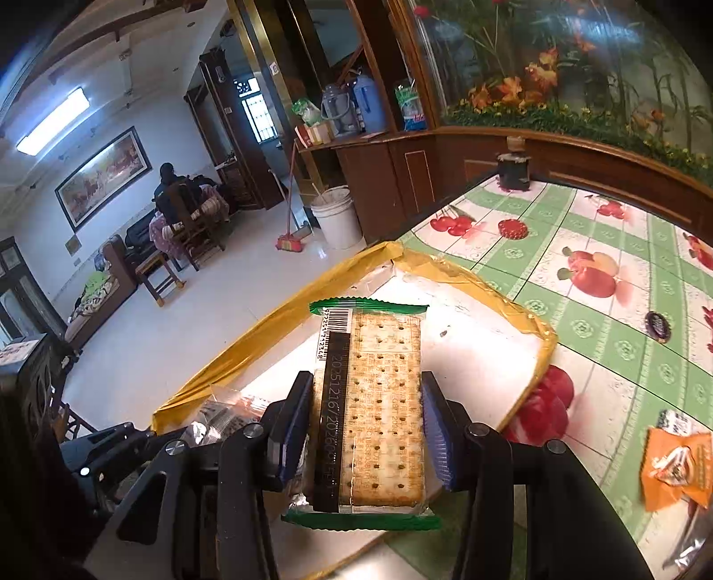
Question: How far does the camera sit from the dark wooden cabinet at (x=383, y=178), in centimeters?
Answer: 135

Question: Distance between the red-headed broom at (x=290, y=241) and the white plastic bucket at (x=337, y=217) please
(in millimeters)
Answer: 563

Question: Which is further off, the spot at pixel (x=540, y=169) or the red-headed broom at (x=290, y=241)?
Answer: red-headed broom at (x=290, y=241)

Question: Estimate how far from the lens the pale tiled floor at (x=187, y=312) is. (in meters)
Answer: 2.02

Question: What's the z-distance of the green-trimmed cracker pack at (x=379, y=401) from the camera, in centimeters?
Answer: 11

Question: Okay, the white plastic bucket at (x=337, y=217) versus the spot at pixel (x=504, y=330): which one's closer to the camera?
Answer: spot at pixel (x=504, y=330)

